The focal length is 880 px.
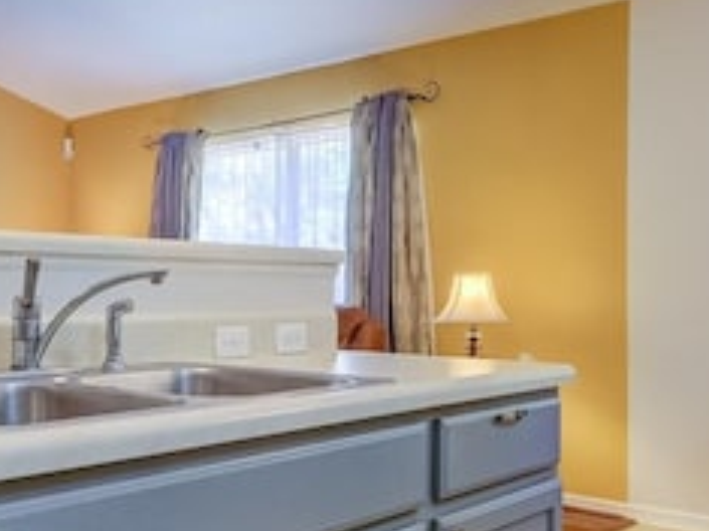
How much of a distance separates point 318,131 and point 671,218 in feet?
6.79

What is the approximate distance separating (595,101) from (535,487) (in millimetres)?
2938

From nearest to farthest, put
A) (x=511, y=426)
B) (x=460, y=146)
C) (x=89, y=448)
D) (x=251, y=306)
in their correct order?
(x=89, y=448), (x=511, y=426), (x=251, y=306), (x=460, y=146)

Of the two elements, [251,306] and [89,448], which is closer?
[89,448]

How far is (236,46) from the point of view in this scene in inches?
202

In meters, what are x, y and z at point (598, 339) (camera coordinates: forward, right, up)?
(4.53, 1.11, -0.35)

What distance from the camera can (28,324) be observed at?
1.58 meters

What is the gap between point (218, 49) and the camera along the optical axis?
5178 mm

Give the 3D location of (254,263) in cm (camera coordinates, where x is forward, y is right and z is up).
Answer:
(226, -27, 0)

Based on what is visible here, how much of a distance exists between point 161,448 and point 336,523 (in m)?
0.42

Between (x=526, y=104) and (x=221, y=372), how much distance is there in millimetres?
3236

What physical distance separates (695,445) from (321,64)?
284 cm

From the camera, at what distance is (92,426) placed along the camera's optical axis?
1.04m

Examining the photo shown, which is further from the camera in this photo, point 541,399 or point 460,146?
point 460,146

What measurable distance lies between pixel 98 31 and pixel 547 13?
246 cm

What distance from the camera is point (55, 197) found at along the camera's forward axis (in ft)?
21.3

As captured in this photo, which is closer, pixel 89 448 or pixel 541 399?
pixel 89 448

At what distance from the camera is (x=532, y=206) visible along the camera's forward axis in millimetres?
4702

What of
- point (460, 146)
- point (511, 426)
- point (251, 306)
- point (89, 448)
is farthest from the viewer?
point (460, 146)

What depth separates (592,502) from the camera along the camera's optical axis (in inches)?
179

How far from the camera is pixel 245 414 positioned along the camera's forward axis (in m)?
1.23

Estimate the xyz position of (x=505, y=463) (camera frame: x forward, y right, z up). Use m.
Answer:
(1.84, 0.28, -0.39)

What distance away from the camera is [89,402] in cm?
149
